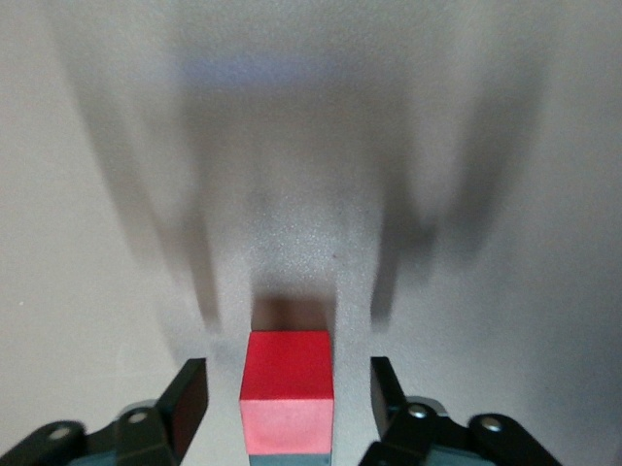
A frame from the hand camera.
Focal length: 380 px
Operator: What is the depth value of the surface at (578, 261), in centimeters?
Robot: 14.6 centimeters
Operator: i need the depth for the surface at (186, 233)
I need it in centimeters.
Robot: 14.3 centimeters
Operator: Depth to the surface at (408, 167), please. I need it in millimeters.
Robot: 129 millimeters
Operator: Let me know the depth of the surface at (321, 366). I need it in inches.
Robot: 5.8 inches
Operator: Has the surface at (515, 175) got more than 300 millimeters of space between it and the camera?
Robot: no
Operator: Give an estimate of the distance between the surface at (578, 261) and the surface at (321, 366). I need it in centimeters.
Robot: 10.9 centimeters
